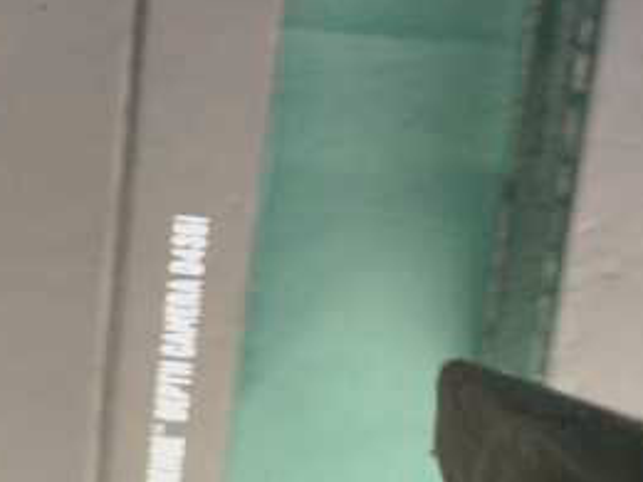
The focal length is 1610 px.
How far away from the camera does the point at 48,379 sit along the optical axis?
25.2cm

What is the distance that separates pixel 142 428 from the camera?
0.841 feet

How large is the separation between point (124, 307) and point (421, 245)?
109mm

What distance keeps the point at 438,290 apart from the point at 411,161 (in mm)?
30

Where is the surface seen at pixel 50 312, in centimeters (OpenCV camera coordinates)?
(-4.2, 1.1, 24.7)

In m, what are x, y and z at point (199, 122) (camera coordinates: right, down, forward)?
(-0.018, -0.017, 0.233)

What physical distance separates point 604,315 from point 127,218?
0.246 feet

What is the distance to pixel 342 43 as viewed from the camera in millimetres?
326

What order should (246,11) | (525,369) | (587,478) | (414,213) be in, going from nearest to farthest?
(587,478) → (246,11) → (525,369) → (414,213)

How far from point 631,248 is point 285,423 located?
13.2cm

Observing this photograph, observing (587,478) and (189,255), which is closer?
(587,478)

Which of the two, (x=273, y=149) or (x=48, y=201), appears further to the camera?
(x=273, y=149)

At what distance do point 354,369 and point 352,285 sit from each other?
0.066ft

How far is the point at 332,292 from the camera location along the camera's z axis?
348 millimetres

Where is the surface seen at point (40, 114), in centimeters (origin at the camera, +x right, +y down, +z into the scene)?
(-4.1, -1.8, 23.2)

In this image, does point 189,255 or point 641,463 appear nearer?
point 641,463

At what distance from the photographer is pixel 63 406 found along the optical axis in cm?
25.4

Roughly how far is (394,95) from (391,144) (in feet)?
0.035

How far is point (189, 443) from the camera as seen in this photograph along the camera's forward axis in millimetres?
259

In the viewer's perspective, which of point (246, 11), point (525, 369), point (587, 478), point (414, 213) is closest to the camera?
point (587, 478)

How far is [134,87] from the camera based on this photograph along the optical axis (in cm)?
23.1

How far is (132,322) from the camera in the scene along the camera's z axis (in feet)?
0.812

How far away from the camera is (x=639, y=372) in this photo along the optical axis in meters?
0.257
